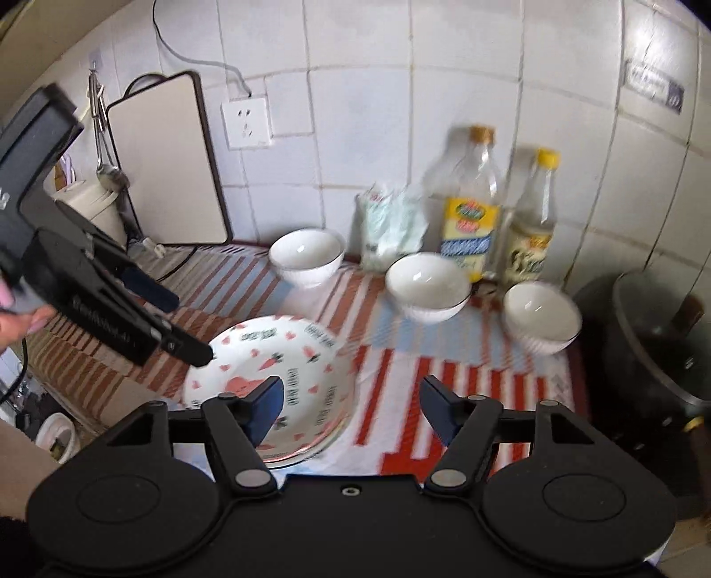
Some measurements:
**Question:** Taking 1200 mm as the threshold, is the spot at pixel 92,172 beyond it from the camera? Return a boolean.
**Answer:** false

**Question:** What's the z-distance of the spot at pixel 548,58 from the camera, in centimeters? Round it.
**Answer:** 29 cm

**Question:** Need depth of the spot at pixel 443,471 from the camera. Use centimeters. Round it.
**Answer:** 6 cm

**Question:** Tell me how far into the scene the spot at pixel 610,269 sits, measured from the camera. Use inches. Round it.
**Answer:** 17 in

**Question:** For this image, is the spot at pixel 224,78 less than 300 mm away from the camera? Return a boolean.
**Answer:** false

